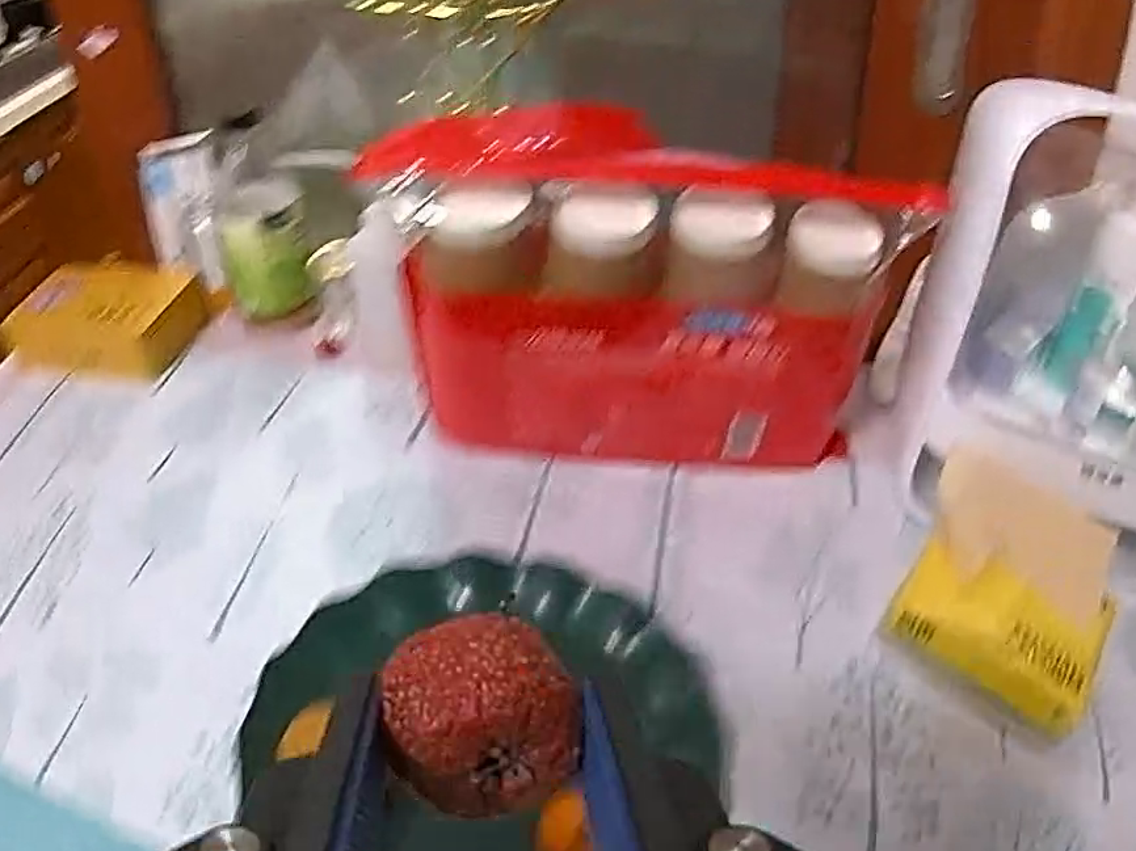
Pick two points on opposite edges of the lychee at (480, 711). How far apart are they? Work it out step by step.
Real span ≈ 3.0 cm
Endpoints: (468, 615), (495, 817)
Span in pixels = √((495 - 468)² + (817 - 615)²) = 204 px
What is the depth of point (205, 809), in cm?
38.3
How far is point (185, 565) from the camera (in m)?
0.50
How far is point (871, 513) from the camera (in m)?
0.50
